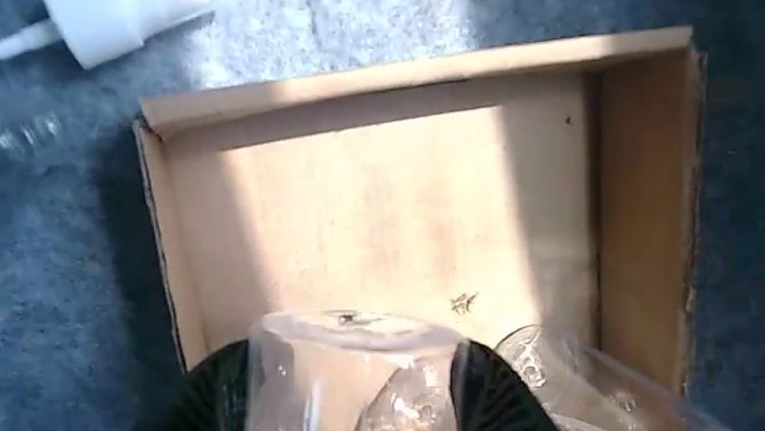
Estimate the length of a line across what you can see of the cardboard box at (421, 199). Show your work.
Actual size ≈ 15.8 cm
Edges: (147, 189), (695, 210)
Apparent size = √((695 − 147)² + (210 − 189)²) = 548 px
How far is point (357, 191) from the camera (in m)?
0.191
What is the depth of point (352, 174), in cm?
18.9
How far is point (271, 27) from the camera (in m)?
0.174
